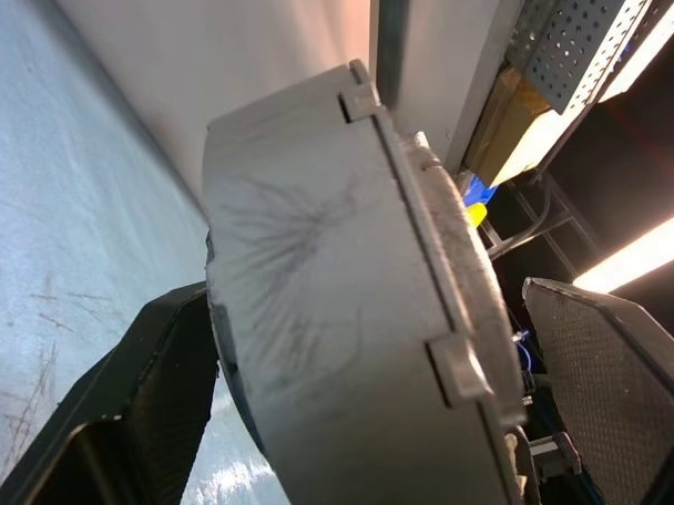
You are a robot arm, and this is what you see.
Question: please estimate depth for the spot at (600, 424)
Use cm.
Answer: 7.2 cm

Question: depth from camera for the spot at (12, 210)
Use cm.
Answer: 21.8 cm

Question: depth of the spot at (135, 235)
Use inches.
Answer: 14.9 in

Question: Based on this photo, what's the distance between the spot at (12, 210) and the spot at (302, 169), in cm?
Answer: 21.8 cm

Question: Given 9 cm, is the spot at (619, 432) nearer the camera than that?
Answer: yes

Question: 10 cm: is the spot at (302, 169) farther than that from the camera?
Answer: no

